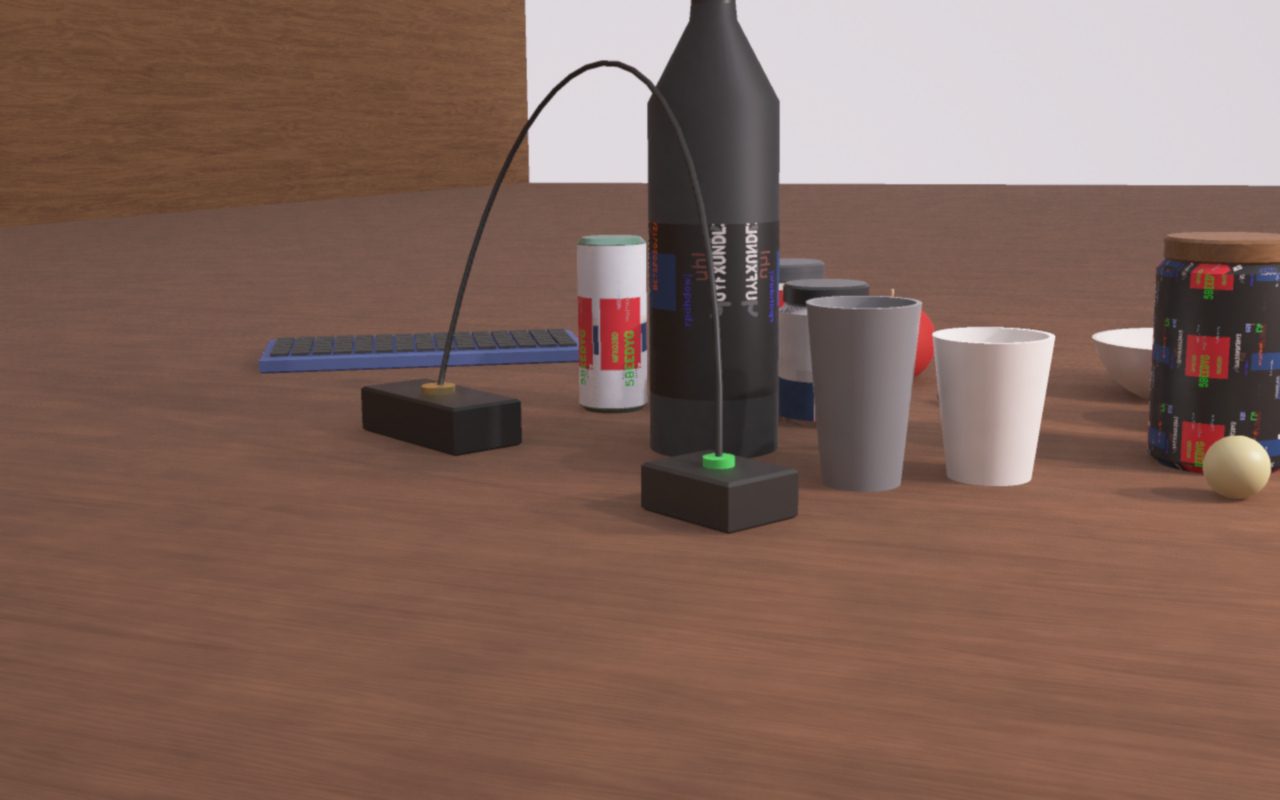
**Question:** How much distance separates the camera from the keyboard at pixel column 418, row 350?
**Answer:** 139.6 centimeters, roughly.

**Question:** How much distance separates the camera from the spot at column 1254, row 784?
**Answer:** 50.0 centimeters, roughly.

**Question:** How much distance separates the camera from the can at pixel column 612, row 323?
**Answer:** 114.4 centimeters, roughly.

